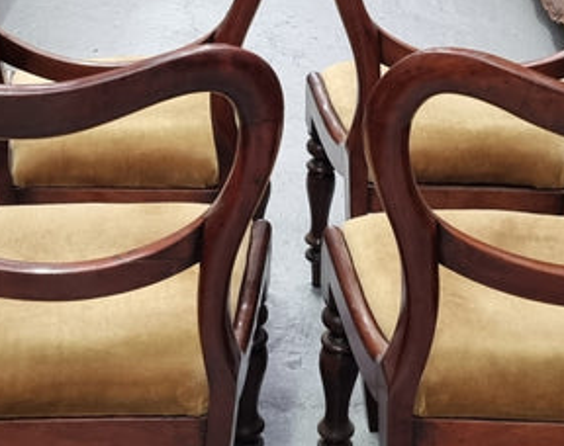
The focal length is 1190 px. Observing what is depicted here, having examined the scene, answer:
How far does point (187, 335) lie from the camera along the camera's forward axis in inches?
57.4

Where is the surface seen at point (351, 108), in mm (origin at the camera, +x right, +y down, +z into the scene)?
(129, -210, 2218)

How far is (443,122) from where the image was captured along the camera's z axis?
6.95 ft

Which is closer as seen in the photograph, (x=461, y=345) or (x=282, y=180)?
(x=461, y=345)

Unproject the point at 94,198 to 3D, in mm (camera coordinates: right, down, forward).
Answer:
(-324, -41, 2093)

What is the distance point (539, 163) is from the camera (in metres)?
2.08

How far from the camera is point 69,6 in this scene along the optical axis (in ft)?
14.2

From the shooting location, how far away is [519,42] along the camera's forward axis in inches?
158

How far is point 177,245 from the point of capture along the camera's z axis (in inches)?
52.3

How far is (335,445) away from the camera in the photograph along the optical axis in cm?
196

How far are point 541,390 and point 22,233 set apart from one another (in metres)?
0.73

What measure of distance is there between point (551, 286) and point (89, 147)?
1.01 m

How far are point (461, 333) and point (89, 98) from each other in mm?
541

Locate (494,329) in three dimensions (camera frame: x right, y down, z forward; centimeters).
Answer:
(26, 13, 145)

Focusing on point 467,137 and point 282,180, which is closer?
point 467,137

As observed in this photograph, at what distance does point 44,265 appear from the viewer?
4.35 feet

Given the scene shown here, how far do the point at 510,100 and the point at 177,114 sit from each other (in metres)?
1.03

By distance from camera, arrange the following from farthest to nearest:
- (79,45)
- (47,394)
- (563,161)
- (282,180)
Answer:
(79,45), (282,180), (563,161), (47,394)

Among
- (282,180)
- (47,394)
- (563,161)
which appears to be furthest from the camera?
(282,180)

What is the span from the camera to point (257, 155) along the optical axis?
1.28 meters

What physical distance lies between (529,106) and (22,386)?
0.68m

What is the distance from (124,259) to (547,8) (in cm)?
300

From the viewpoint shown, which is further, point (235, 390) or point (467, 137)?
point (467, 137)
